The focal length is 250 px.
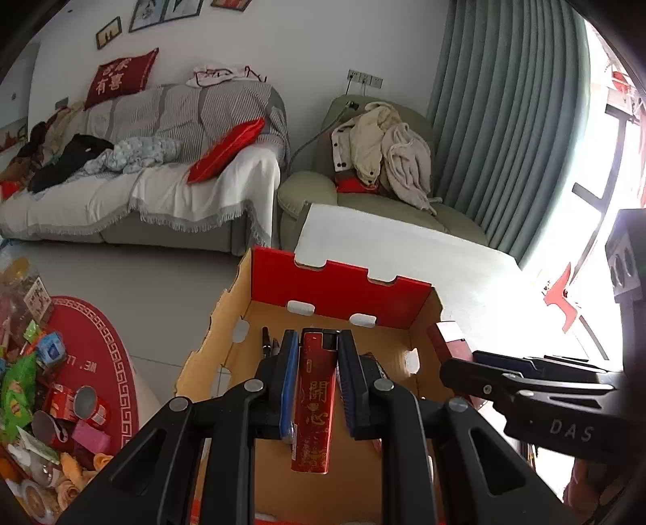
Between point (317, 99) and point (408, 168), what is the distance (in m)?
0.844

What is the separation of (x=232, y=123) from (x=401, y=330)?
4.561ft

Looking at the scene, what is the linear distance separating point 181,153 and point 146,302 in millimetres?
874

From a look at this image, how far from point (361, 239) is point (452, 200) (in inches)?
42.57

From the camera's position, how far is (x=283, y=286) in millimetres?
313

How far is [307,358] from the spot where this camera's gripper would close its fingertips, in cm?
2.3

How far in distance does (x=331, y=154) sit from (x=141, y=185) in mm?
952

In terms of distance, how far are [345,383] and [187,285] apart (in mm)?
1065

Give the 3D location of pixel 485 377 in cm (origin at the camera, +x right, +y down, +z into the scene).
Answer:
(8.4, 5.1, 9.6)

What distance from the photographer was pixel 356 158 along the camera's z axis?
1.101m

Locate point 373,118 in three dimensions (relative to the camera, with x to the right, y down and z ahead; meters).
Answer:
(0.306, -0.855, 1.130)

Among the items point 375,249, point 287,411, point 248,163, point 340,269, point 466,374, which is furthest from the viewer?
point 248,163

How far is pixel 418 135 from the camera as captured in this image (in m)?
1.108

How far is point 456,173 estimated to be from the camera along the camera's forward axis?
121.5 cm

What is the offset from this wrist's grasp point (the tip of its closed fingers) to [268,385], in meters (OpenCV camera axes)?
(-0.017, 0.004, -0.051)

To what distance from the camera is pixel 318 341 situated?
0.112 meters

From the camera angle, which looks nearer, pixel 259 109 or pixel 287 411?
pixel 287 411

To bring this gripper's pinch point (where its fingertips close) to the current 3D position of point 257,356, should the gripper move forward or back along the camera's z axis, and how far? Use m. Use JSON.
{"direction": "forward", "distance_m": 0.134}

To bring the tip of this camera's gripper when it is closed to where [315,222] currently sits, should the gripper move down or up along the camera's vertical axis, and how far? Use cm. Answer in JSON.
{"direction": "up", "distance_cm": 15.6}

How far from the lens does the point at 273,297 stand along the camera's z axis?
0.325 metres

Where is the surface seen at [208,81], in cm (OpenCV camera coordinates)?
(-66.3, -118.5, 105.9)

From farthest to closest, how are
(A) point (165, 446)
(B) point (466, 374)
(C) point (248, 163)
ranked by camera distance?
(C) point (248, 163) → (B) point (466, 374) → (A) point (165, 446)

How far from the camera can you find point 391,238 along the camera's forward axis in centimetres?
57.0

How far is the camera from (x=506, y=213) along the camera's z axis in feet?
2.796

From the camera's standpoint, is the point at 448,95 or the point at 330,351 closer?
the point at 330,351

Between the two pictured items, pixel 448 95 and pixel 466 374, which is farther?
pixel 448 95

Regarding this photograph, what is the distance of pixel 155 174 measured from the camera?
0.858 meters
